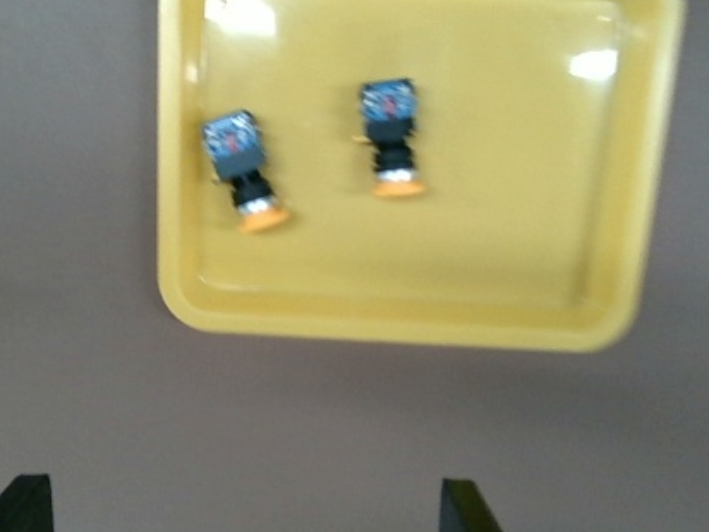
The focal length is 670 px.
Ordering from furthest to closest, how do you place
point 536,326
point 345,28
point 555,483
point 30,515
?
point 555,483, point 536,326, point 345,28, point 30,515

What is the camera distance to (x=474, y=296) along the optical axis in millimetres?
502

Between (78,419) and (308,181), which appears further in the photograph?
(78,419)

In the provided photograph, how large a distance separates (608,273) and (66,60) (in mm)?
412

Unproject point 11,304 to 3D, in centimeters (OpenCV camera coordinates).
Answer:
(-26.2, 3.0, 48.5)

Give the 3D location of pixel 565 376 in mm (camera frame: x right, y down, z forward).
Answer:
(158, 83, 516)

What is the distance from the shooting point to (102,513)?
528 millimetres

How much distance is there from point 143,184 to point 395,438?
272mm

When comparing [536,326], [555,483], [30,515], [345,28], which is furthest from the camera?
[555,483]

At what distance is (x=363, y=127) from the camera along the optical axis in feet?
1.54

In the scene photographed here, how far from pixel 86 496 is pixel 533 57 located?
1.566ft

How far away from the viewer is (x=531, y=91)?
0.47 meters

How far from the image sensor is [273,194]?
1.510 feet

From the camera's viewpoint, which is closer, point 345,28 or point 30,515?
point 30,515

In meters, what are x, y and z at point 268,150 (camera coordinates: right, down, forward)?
(-0.062, -0.083, 0.470)

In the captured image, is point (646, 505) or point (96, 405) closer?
point (96, 405)

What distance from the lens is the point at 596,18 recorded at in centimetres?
46.0

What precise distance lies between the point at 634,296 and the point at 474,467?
17.7cm

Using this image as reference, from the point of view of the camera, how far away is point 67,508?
0.53 meters

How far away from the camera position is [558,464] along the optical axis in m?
0.53

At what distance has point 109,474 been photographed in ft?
1.71

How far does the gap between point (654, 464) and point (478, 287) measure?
7.87 inches

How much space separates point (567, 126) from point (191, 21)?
26.9 centimetres
